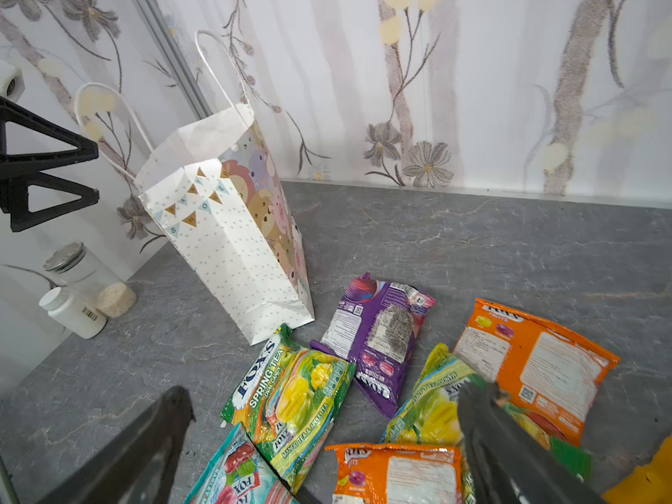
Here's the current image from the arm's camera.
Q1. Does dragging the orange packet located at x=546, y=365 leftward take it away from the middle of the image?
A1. no

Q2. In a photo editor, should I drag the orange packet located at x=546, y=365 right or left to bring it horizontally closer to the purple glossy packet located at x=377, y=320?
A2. left

